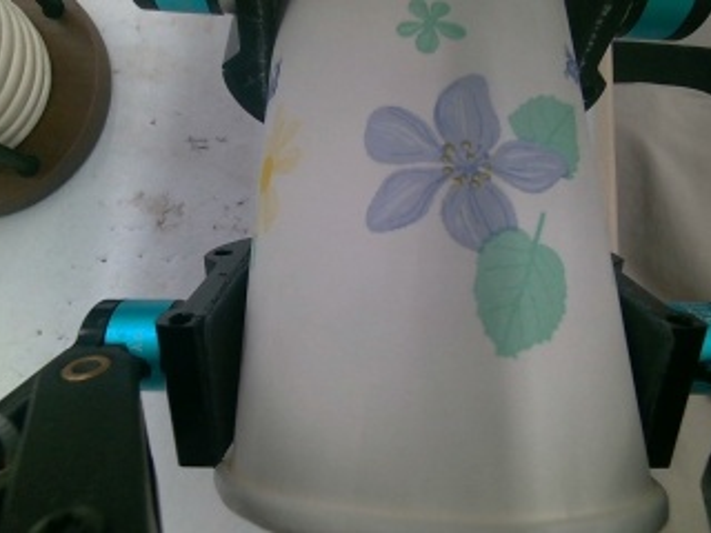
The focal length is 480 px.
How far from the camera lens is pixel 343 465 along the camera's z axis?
0.056 metres

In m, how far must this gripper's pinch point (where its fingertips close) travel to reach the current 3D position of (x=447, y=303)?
0.056

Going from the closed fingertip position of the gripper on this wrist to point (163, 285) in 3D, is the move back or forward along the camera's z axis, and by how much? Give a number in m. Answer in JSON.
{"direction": "forward", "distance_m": 0.077}

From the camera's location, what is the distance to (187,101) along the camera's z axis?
0.656 feet

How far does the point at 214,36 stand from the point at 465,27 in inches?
6.86

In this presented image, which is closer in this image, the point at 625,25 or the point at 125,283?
the point at 625,25

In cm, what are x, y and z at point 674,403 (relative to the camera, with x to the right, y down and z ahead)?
(4.8, 2.1, 7.1)

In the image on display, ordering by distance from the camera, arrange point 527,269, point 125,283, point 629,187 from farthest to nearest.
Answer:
1. point 629,187
2. point 125,283
3. point 527,269

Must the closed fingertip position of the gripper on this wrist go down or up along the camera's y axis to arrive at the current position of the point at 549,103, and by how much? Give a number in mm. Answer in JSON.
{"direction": "up", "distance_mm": 29}

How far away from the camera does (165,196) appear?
0.195m

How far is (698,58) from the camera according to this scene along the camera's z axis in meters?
0.394

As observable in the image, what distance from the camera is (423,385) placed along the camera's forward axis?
0.184ft

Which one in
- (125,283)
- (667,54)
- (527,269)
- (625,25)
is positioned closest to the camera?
(527,269)

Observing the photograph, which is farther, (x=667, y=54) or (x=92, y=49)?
(x=667, y=54)

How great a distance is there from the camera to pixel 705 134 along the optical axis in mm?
315

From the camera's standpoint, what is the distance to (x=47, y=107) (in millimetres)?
187

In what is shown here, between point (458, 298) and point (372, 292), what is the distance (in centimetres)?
1.0

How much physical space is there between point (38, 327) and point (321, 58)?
18.0 centimetres

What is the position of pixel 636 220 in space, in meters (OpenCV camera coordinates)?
(0.189, -0.031, 0.319)

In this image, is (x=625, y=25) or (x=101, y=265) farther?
(x=101, y=265)

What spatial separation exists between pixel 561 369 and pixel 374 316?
2.4 cm

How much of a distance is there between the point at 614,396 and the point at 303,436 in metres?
0.041

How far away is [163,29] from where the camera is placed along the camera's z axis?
0.669ft

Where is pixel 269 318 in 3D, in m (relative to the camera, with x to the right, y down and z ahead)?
(-0.012, 0.007, 0.068)

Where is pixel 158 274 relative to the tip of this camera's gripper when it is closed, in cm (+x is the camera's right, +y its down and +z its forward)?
(-8.9, -0.4, 7.8)

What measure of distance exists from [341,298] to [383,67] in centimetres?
2.9

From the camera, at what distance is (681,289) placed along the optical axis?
0.310 meters
